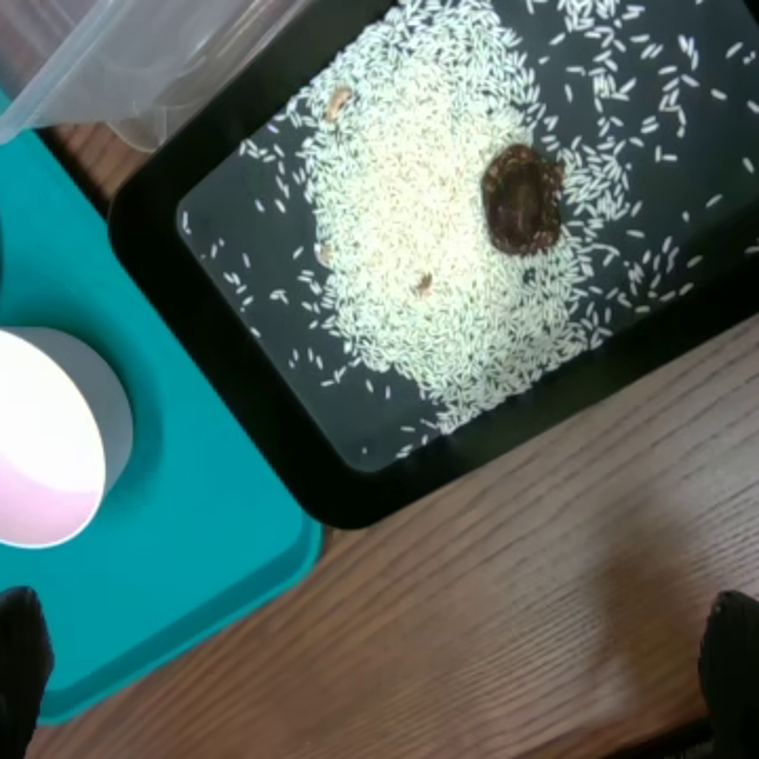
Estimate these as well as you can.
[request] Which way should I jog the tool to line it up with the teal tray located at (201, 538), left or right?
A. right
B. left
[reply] B.
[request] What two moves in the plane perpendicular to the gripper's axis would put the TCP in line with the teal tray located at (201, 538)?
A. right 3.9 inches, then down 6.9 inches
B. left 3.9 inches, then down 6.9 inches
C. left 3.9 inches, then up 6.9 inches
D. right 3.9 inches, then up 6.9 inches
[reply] B.
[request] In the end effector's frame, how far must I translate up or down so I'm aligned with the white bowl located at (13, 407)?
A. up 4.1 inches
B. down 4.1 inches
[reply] B.
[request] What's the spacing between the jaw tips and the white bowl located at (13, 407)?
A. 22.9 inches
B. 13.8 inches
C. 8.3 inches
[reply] B.
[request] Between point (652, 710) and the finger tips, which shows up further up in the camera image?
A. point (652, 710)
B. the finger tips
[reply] B.
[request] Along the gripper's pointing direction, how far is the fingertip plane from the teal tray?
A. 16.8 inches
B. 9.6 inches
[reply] B.
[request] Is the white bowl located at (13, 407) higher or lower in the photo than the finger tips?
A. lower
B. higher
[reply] B.
